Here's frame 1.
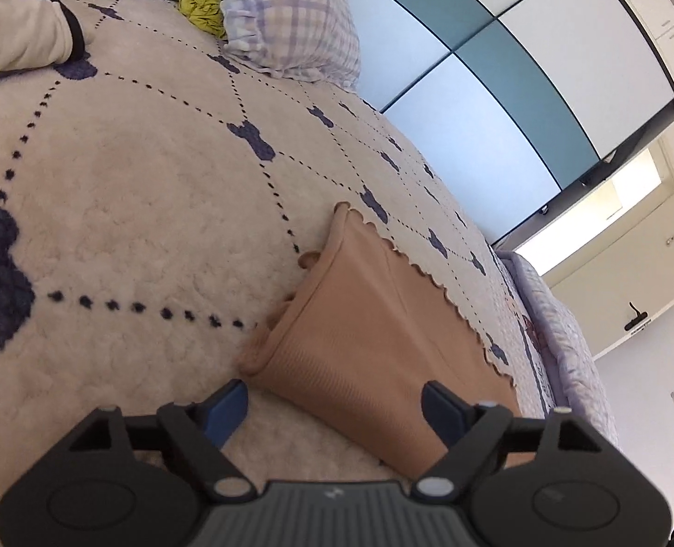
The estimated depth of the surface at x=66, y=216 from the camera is 127 millimeters.
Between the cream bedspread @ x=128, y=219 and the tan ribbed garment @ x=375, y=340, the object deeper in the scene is the tan ribbed garment.
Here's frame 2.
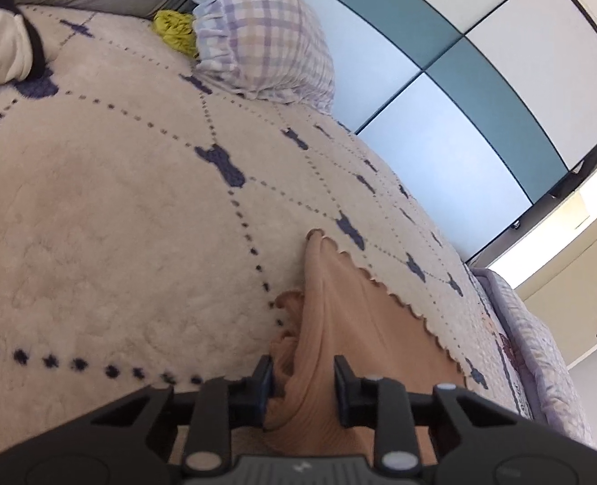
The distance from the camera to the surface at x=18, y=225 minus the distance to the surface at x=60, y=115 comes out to -68 millimeters.
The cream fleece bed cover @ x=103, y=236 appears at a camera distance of 154 millimeters.
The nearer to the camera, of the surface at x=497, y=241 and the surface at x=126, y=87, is the surface at x=126, y=87.
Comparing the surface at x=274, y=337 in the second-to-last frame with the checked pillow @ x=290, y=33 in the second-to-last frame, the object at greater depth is the checked pillow @ x=290, y=33 in the second-to-last frame.
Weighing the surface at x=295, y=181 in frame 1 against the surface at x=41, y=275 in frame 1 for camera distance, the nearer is the surface at x=41, y=275 in frame 1.
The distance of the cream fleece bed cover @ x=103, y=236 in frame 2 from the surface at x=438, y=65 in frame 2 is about 1594 millimeters.
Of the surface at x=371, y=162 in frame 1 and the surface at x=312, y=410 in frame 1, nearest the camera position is the surface at x=312, y=410 in frame 1.
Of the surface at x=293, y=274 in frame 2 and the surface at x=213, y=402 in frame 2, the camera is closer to the surface at x=213, y=402 in frame 2.
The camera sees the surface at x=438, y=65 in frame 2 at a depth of 1299 millimeters.
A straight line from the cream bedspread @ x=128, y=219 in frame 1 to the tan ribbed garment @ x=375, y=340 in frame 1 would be 151 millimeters long.
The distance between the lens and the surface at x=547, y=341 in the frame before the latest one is 780 millimeters.
